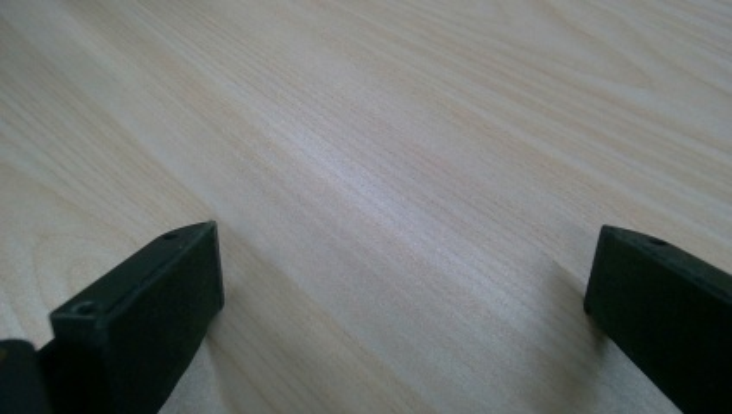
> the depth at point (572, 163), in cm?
11.8 centimeters, roughly.
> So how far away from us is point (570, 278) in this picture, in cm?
10.2 centimeters from the camera.
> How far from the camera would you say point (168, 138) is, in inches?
Its depth is about 4.8 inches.
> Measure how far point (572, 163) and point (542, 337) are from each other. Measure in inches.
I get 2.2 inches.
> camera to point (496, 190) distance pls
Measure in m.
I'd estimate 0.114 meters.
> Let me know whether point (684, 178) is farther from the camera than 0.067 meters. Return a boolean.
true
